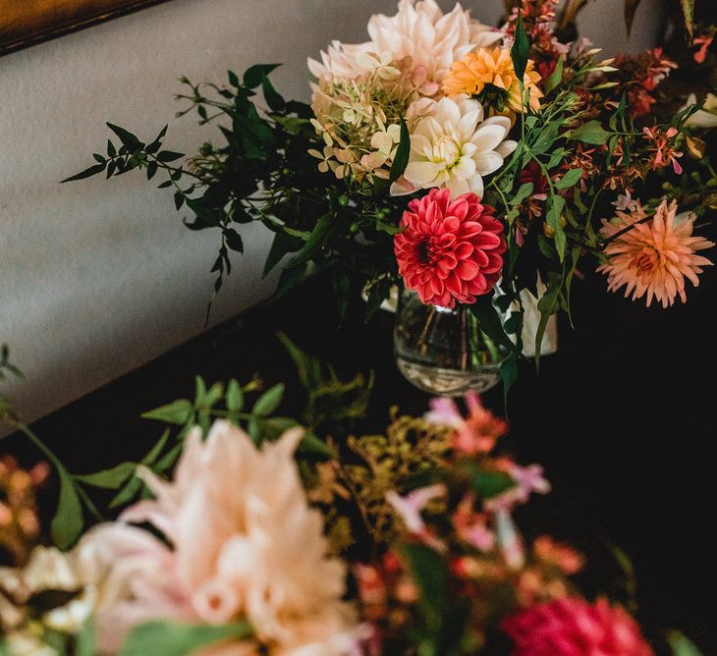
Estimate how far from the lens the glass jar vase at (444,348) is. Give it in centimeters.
99.2 cm
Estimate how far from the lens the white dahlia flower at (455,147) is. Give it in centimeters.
79.3 cm
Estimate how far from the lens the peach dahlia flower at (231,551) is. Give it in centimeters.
53.5 cm
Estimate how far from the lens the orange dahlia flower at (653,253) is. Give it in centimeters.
84.3 cm
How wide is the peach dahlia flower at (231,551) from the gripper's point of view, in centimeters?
12.4 cm
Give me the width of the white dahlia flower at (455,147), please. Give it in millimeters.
102 mm
